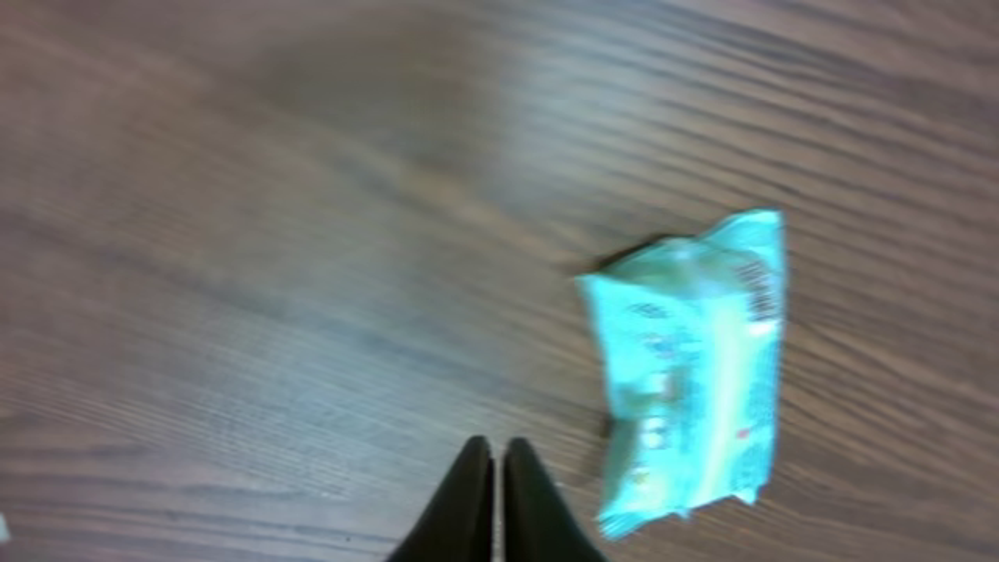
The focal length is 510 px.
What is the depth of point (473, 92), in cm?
18.3
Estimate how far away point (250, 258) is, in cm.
19.7
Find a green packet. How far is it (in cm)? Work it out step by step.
Pixel: (684, 302)
Opposite edges: (607, 380), (777, 366)
Apparent size = √((777 - 607)² + (380 - 366)²) = 171 px
Physical size ≈ 7.0 cm
Depth = focal length · physical size / apparent size = 510 · 7.0 / 171 = 20.9 cm
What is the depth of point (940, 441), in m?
0.250
